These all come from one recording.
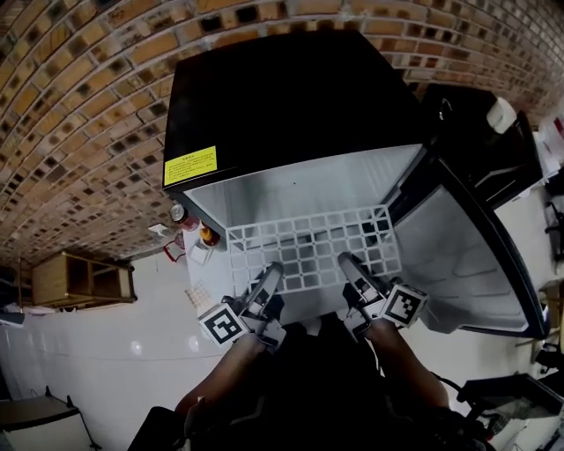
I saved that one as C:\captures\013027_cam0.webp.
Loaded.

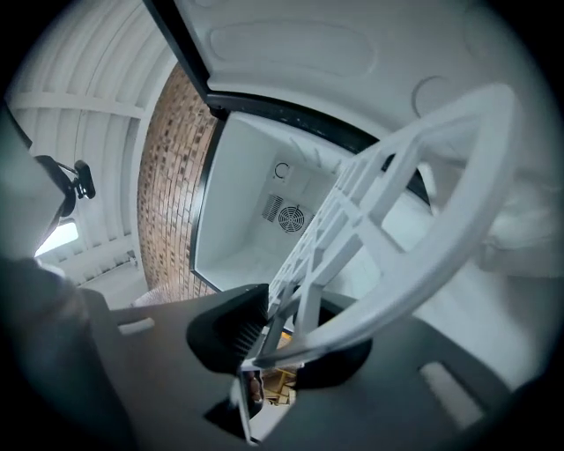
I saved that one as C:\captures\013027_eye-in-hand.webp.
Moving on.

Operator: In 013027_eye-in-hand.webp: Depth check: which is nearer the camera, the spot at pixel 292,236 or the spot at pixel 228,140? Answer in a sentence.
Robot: Looking at the spot at pixel 292,236 and the spot at pixel 228,140, the camera sits closer to the spot at pixel 228,140.
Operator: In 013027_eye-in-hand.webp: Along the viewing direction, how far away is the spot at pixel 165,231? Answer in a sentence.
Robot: The distance between the lens and the spot at pixel 165,231 is 84.3 centimetres.
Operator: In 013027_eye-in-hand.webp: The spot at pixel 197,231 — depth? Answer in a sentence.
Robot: In camera coordinates, the spot at pixel 197,231 has a depth of 26.6 centimetres.
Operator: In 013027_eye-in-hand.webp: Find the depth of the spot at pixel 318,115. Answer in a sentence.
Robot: The range from the camera to the spot at pixel 318,115 is 10.1 centimetres.
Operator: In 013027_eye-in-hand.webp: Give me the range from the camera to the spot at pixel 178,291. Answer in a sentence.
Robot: The spot at pixel 178,291 has a depth from the camera of 103.9 centimetres.
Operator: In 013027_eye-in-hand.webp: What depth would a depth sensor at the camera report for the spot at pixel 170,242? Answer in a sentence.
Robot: Seen from the camera, the spot at pixel 170,242 lies at a depth of 85.5 centimetres.
